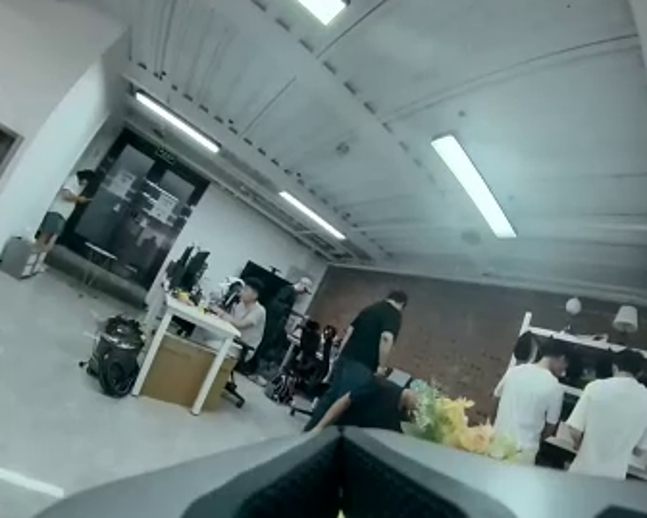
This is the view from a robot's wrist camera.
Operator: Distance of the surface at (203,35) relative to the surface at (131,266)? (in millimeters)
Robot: About 3558 mm
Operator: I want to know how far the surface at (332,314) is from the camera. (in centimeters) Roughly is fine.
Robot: About 556 cm
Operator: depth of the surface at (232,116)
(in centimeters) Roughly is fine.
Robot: About 343 cm
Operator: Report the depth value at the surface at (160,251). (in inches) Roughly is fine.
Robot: About 174 in
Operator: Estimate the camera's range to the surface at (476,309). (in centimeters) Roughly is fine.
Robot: About 351 cm
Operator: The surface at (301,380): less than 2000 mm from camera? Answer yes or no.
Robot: No
